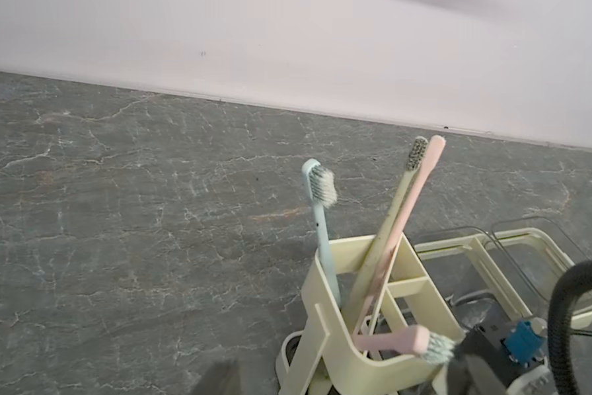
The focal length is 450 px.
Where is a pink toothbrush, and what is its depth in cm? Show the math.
Pixel: (369, 311)
Endpoints: (360, 332), (438, 135)
Apparent size = √((438 − 360)² + (332 − 135)²) = 212 px
True size ≈ 12.5 cm
Distance from the camera = focal length × true size ÷ apparent size = 450 × 12.5 ÷ 212 = 26.5 cm
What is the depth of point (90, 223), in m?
0.374
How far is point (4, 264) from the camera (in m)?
0.326
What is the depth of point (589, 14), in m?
0.682
